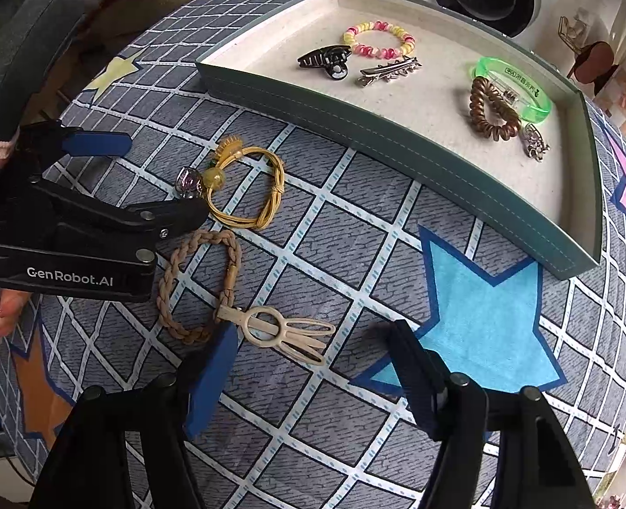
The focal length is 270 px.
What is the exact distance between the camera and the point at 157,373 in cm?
12.1

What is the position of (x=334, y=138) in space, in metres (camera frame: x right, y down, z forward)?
(0.013, -0.070, 0.155)

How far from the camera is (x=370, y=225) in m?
0.14

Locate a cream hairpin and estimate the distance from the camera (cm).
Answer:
(286, 335), 12.3 cm

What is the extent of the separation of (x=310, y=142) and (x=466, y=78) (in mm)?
154

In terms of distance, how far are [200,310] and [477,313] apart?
145 millimetres

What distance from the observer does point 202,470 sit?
0.344 ft

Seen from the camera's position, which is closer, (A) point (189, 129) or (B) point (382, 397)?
(B) point (382, 397)

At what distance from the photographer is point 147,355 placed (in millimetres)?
125

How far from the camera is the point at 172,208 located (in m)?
0.12

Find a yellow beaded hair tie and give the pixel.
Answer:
(248, 188)

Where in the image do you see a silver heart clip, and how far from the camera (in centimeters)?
(187, 182), 15.1 centimeters

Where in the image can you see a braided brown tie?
(199, 281)

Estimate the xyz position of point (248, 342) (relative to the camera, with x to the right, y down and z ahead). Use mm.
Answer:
(-31, 43, 126)

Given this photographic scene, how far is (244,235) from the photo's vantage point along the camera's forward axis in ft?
0.47

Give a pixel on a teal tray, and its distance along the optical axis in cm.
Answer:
[363, 130], 13.2 cm

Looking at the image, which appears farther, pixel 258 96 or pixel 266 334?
pixel 258 96

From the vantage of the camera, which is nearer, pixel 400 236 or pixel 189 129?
pixel 400 236

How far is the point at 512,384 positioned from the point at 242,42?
30.1 centimetres

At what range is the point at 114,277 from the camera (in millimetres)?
78

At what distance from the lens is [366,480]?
100 mm

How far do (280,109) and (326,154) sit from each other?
4.3cm
